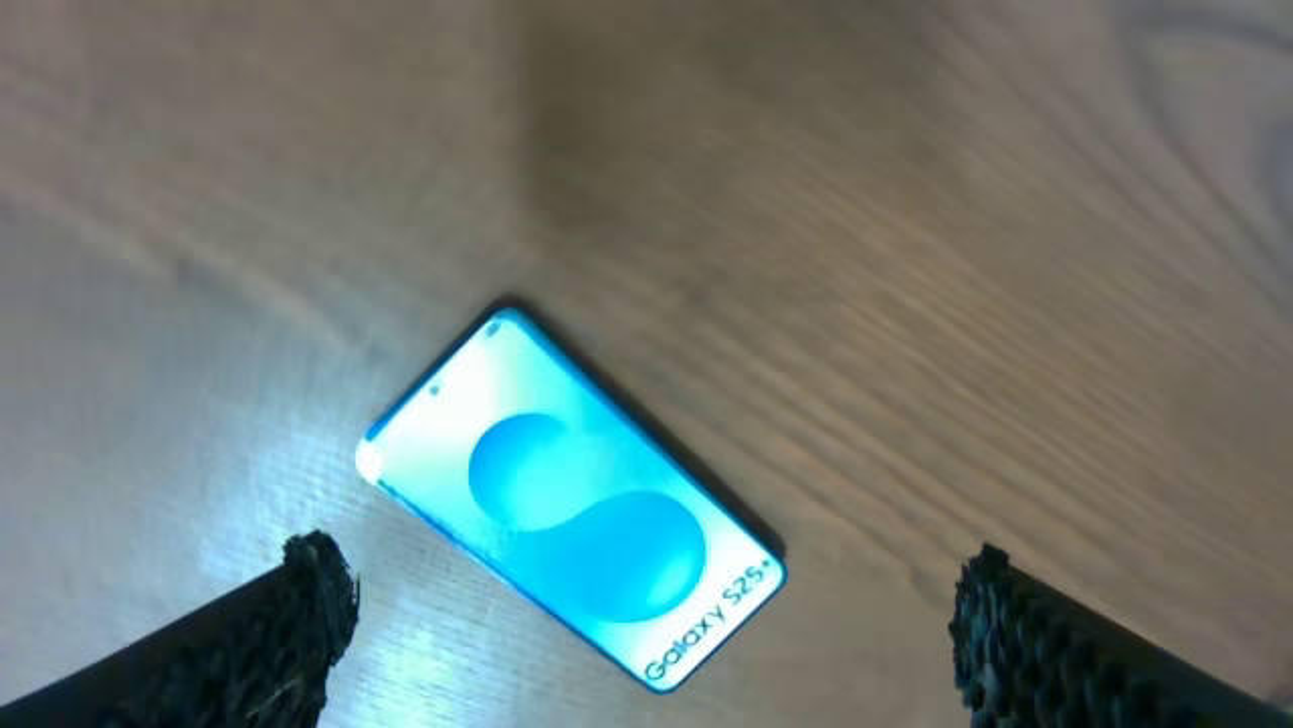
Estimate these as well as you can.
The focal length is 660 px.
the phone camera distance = 23.5 cm
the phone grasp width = 7.9 cm
